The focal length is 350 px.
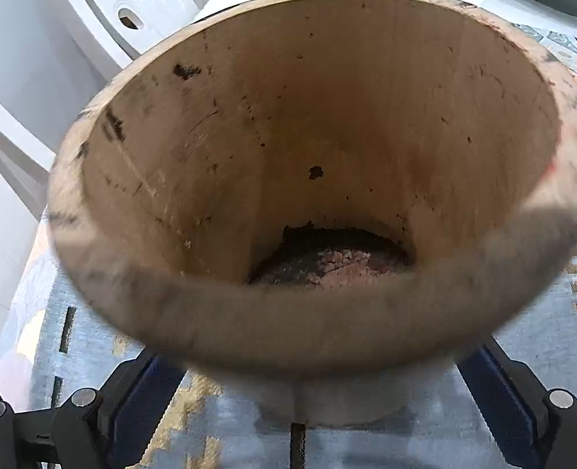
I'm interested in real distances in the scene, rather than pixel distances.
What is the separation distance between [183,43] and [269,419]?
0.455 ft

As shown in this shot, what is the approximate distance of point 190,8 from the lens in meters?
0.56

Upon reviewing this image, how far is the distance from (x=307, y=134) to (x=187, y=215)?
0.05 meters

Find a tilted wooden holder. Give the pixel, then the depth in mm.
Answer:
(324, 188), 130 mm

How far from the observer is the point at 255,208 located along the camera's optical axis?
12.5cm

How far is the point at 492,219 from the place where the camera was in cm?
7.5

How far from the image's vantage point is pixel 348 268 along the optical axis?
14.8 cm

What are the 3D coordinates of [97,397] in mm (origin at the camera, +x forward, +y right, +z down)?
(72, -47, 39)

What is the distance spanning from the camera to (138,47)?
1.396ft

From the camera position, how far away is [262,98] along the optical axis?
0.10m

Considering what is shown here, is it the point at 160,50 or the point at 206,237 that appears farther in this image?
the point at 206,237

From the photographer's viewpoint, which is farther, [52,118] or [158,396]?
[52,118]

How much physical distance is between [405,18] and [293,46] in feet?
0.11

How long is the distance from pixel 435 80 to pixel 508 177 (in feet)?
0.11

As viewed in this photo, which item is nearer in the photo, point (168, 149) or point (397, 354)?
point (397, 354)

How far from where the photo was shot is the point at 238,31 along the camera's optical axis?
0.280 feet

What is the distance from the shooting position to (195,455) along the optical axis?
0.13 metres

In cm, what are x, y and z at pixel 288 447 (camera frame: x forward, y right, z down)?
(12.9, -0.2, 8.7)
